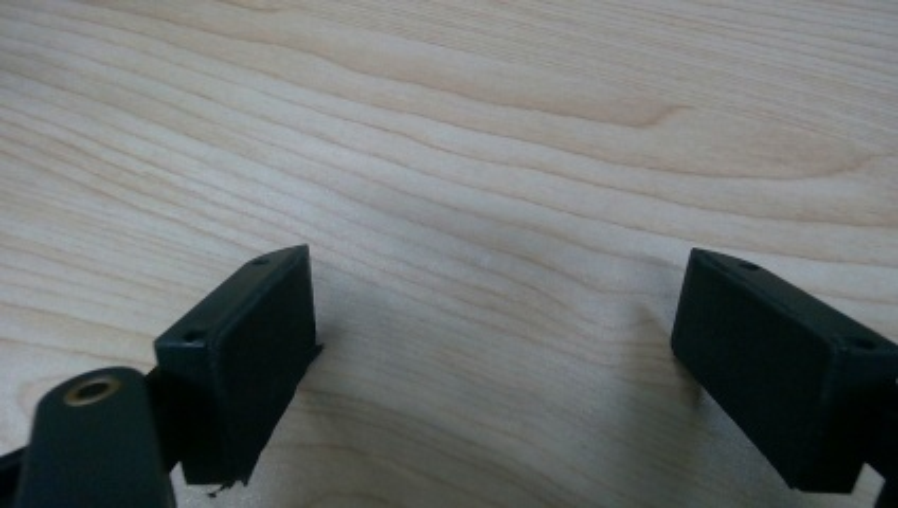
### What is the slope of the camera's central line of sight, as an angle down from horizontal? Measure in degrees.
63

